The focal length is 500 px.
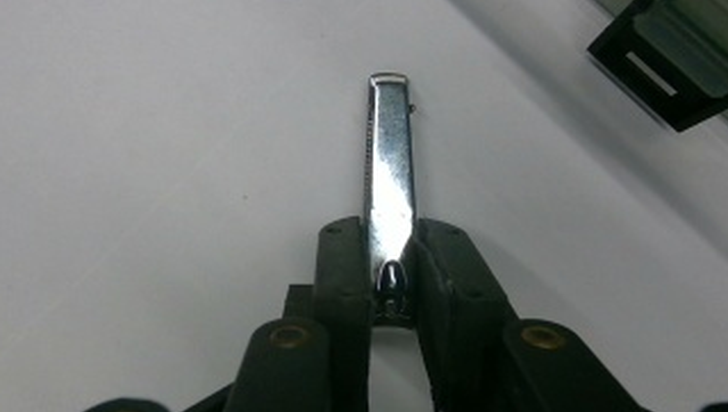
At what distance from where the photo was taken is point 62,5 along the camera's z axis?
0.120m

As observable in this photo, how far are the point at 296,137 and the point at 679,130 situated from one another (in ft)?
0.268

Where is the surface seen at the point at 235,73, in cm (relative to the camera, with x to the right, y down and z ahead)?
(-3.0, -3.1, 11.7)

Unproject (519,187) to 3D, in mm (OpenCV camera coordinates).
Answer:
(35, -4, 112)

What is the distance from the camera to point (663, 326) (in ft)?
0.354

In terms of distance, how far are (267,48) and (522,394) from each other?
0.093 meters

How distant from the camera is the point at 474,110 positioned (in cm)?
11.4

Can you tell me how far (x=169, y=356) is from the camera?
0.111m

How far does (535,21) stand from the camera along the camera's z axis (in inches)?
4.53

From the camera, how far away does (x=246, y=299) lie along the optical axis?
0.112m

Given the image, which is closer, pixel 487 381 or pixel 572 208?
pixel 487 381

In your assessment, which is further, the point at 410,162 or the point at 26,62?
the point at 26,62

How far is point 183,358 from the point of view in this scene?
111mm

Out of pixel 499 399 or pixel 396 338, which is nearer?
pixel 499 399

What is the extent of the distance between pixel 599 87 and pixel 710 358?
64 millimetres

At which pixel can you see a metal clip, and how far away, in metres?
[390,171], 0.091 metres

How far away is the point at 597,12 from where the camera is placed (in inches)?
4.50

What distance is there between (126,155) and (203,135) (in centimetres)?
1.9
